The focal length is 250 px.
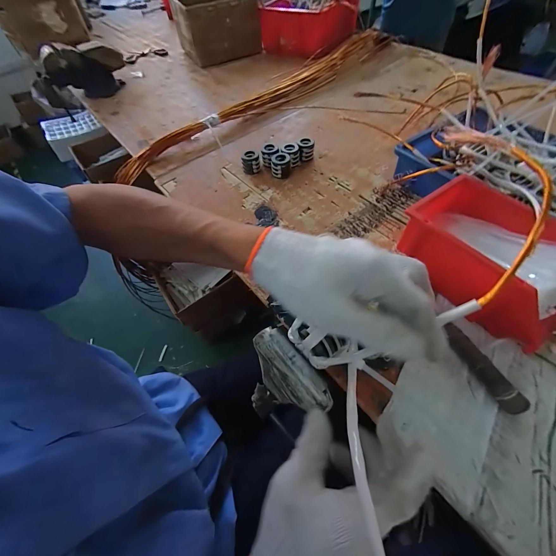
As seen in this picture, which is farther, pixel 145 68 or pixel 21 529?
pixel 145 68

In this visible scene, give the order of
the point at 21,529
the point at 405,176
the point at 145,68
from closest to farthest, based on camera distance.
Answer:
the point at 21,529
the point at 405,176
the point at 145,68

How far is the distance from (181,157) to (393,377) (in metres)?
0.78

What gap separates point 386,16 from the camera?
1.67 m

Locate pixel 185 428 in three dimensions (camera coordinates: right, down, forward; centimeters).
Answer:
(-15.4, 25.1, 41.6)

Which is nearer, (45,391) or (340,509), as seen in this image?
(340,509)

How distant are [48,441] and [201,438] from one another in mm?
268

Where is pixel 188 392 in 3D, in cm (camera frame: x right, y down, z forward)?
(-17.0, 21.9, 47.7)

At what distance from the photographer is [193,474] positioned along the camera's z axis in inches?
12.94

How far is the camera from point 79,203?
10.29 inches

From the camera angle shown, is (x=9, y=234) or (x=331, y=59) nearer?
(x=9, y=234)

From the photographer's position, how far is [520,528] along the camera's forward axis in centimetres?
27.7

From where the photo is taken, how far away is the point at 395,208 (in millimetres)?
571

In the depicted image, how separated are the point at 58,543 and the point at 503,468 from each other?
1.499 feet

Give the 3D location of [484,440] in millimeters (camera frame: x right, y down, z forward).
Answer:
(266, 210, 321)

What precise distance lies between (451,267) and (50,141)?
207.0 cm

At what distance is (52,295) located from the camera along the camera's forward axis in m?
0.30

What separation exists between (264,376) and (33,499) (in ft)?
0.63

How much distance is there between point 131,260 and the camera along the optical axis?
3.402ft

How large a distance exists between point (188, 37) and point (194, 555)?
163.6 cm

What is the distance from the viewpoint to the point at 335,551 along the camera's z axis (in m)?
0.18

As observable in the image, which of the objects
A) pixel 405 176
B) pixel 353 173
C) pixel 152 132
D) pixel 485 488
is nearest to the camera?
pixel 485 488

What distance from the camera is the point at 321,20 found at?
3.487ft
